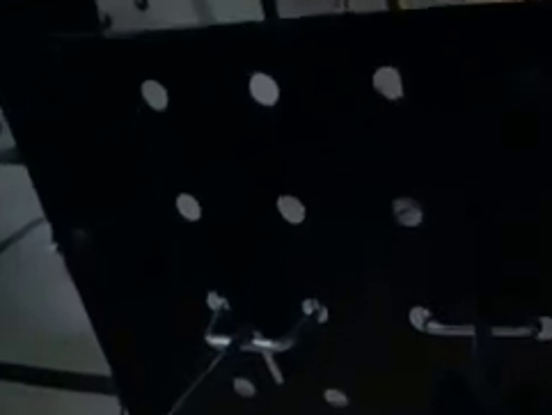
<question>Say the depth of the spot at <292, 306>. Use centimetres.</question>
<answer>The distance from the camera to the spot at <292, 306> is 22.8cm.</answer>
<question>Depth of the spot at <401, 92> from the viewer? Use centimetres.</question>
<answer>The spot at <401, 92> lies at roughly 17.8cm from the camera.</answer>
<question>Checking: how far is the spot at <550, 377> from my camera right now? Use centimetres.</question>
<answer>The spot at <550, 377> appears at a camera distance of 19.4cm.</answer>
